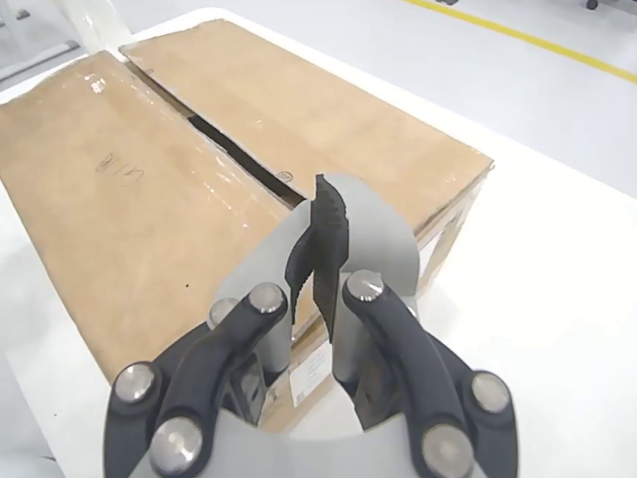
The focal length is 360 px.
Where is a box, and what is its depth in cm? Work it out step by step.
Location: (142, 176)
Endpoints: (31, 238), (420, 122)
Size in the image = √((420 - 31)² + (238 - 122)²) = 406 px
Actual size ≈ 25.4 cm
Depth = focal length · actual size / size in the image = 360 · 25.4 / 406 = 22.5 cm
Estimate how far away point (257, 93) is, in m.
0.278
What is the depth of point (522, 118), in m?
1.474
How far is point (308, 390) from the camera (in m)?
0.224
